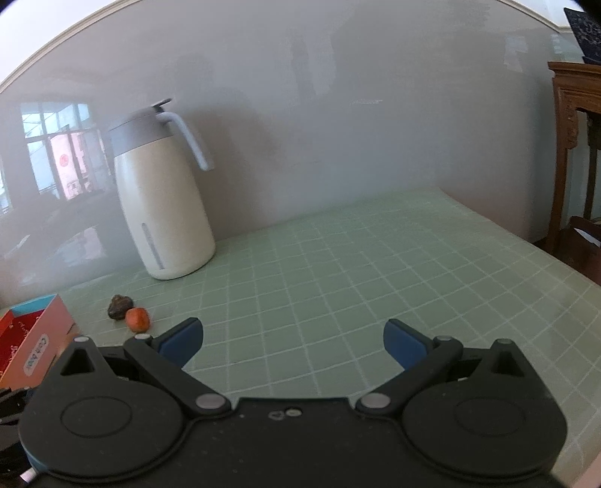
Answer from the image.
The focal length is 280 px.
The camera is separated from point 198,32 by 36.3 cm.
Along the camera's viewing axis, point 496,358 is 6.8 cm out.
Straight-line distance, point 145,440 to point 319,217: 50.0 cm.
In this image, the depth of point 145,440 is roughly 4.0 cm.
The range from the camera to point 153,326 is 31.8 cm.
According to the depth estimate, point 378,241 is 39.8 cm from the camera.
